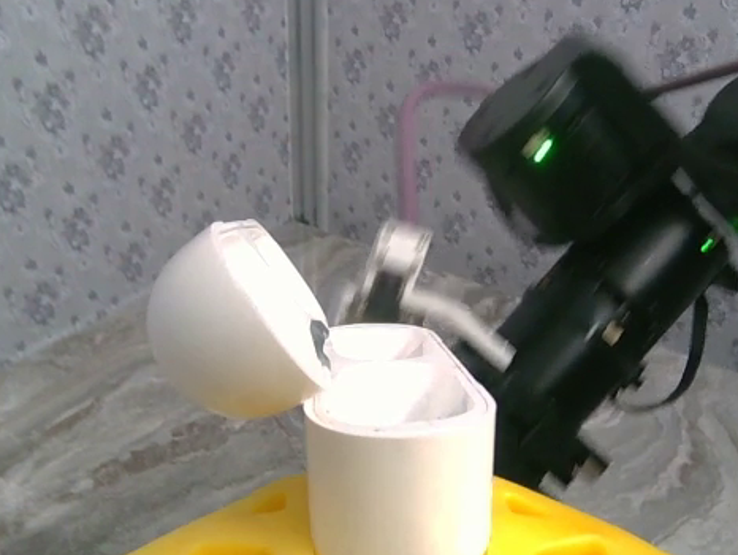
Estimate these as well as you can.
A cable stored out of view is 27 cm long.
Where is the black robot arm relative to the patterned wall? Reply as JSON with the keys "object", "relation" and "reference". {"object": "black robot arm", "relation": "in front of", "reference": "patterned wall"}
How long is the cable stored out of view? The cable is 27 cm long.
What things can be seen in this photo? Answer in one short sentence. A small white case, yellow gripper parts, a black robot arm with green lights, a pink tube, a marbled surface and patterned walls are in view.
Estimate the true distance between the surface at (43, 167) and the white charging case seen at (395, 490). Use inches. 26.3
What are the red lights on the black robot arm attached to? The lights are green, not red; they're on its black housing.
What is the direct line distance between the surface at (727, 88) and the surface at (98, 165)? Use inches. 23.9
Along the viewing direction, how far away is the white charging case seen at (395, 490)? Use inches. 2.4
